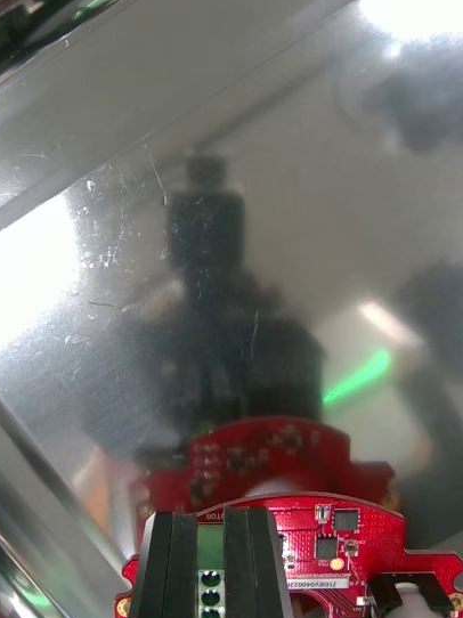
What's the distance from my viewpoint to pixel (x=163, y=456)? 127 mm.
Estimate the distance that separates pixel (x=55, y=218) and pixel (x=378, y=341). 91 mm.
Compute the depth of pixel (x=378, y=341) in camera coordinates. 123 mm.
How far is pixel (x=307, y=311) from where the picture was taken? 120 mm.
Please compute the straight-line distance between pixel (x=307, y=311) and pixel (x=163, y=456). 57 mm.
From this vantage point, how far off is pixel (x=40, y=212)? 111 mm.
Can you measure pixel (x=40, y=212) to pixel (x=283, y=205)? 61 mm.
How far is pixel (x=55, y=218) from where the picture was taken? 112 mm.
